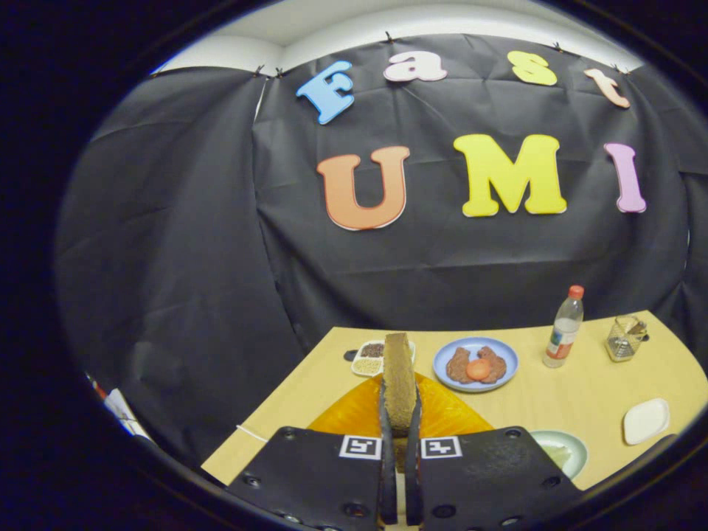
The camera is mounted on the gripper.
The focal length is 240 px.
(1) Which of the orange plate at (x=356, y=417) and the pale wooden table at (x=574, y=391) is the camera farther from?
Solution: The pale wooden table is deeper.
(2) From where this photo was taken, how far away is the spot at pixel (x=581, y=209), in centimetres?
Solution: Estimated at 47 centimetres.
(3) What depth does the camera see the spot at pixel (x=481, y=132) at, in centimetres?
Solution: Close to 56 centimetres.
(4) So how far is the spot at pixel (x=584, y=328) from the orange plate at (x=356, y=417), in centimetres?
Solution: Straight line: 79 centimetres.
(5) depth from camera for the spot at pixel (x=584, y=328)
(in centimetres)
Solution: The depth is 44 centimetres.
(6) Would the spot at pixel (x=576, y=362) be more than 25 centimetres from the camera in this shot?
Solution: Yes
